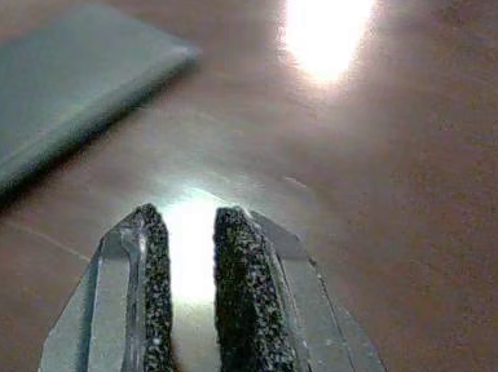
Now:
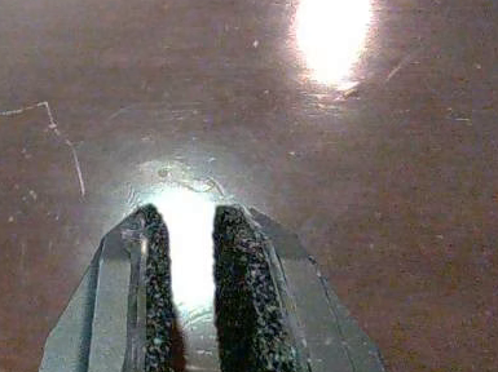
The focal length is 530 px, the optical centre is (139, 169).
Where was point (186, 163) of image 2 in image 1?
moved
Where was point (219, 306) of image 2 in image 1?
on the gripper
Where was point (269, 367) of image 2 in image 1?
on the gripper
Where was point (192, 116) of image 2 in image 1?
moved
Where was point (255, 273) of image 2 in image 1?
on the gripper
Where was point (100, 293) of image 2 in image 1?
on the gripper
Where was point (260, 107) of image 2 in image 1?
moved
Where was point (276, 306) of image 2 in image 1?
on the gripper
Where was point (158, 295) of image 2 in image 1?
on the gripper
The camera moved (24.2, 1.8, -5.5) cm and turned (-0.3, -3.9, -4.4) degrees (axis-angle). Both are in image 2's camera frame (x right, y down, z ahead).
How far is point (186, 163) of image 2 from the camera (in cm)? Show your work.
Same point in image 1: it moved, so can't triangulate
Estimated depth ≈ 13.7 cm
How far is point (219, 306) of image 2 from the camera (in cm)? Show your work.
Same point in image 1: it moves with the camera, so can't triangulate
Estimated depth ≈ 10.1 cm
